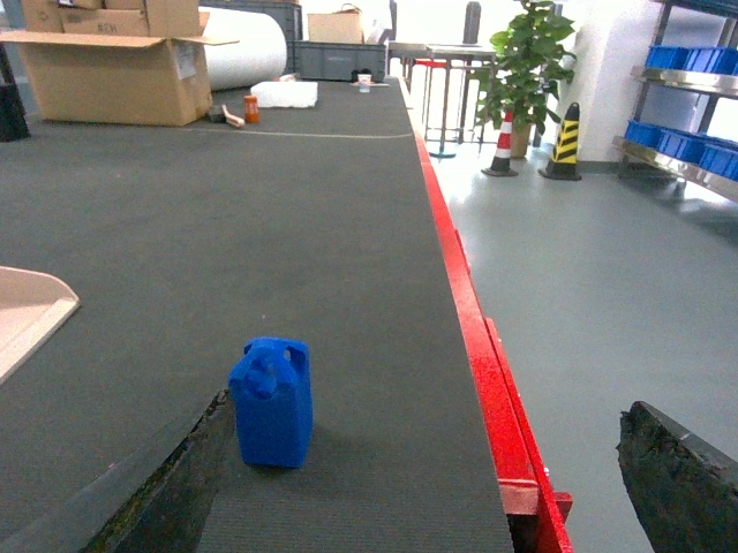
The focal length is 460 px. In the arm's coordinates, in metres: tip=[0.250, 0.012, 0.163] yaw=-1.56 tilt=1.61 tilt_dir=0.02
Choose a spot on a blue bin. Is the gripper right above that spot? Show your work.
Blue bin: pixel (270, 380)
Going straight down, the gripper lands: below the picture
Error right in the picture ≈ -0.078 m
Error up in the picture ≈ 0.157 m
Picture right, in the arm's axes = (cos(yaw), sin(yaw)) = (cos(-1.56), sin(-1.56)) = (0.011, -1.000)
Picture up, in the arm's axes = (-sin(yaw), cos(yaw)) = (1.000, 0.011)
Move = error right × picture right + error up × picture up = -0.078 × (0.011, -1.000) + 0.157 × (1.000, 0.011) = (0.156, 0.080) m
Target = tip + move = (0.250, 0.012) + (0.156, 0.080) = (0.406, 0.092) m
Distance to move = √(0.156² + 0.080²) = 0.175 m
Lined up (within 0.02 m)? 0.175 ≥ 0.02, so no
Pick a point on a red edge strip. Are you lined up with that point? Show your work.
Red edge strip: pixel (503, 411)
Going straight down, the gripper lands: below the picture
Error right in the picture ≈ 0.101 m
Error up in the picture ≈ 0.222 m
Picture right, in the arm's axes = (cos(yaw), sin(yaw)) = (cos(-1.56), sin(-1.56)) = (0.011, -1.000)
Picture up, in the arm's axes = (-sin(yaw), cos(yaw)) = (1.000, 0.011)
Move = error right × picture right + error up × picture up = 0.101 × (0.011, -1.000) + 0.222 × (1.000, 0.011) = (0.223, -0.099) m
Target = tip + move = (0.250, 0.012) + (0.223, -0.099) = (0.473, -0.087) m
Distance to move = √(0.223² + (-0.099)²) = 0.244 m
Lined up (within 0.02 m)? 0.244 ≥ 0.02, so no
